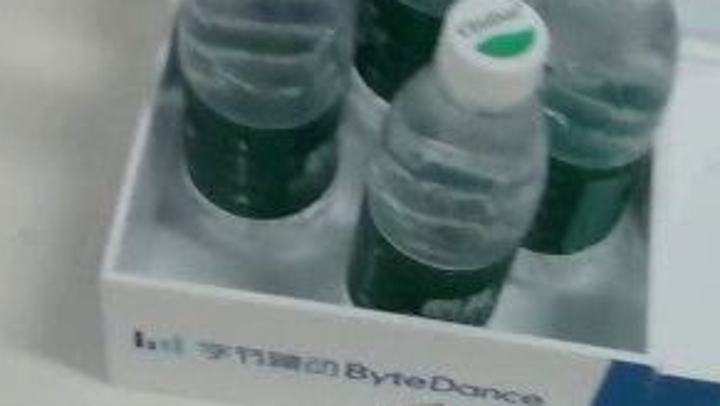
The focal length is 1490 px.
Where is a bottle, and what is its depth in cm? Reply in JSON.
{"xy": [458, 167], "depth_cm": 47.7}
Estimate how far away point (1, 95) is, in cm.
62.7
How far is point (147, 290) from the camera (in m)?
0.51
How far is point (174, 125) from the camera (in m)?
0.58
